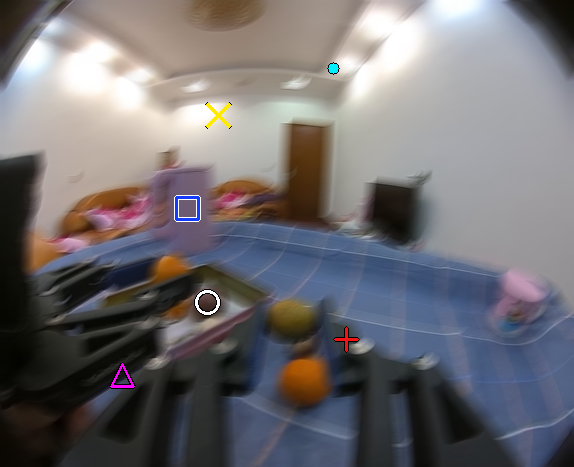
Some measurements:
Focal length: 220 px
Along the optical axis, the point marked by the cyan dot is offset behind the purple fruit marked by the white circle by 237.3 cm.
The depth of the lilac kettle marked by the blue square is 47.6 cm.
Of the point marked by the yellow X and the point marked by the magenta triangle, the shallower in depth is the point marked by the magenta triangle.
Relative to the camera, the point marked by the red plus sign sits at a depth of 8.3 cm.
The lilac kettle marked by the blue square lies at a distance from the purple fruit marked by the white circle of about 31.1 cm.
